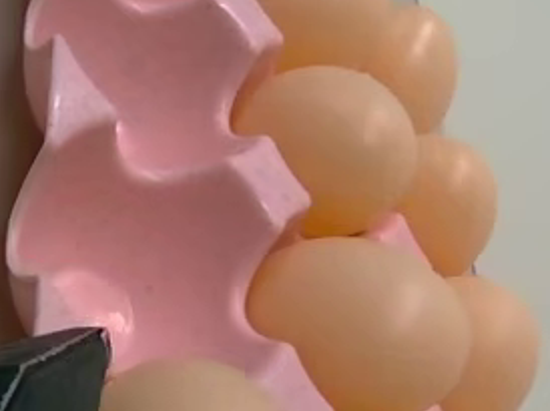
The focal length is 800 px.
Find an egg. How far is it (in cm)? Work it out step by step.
Position in the image: (374, 323)
Endpoints: (298, 243), (432, 403)
Size in pixels = √((432 − 298)² + (403 − 243)²) = 209 px
Real size ≈ 3.9 cm
Distance from the camera = focal length × real size / size in pixels = 800 × 3.9 / 209 = 14.9 cm
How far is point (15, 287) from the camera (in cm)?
12.0
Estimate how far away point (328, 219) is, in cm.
16.3
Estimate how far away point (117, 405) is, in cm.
10.3
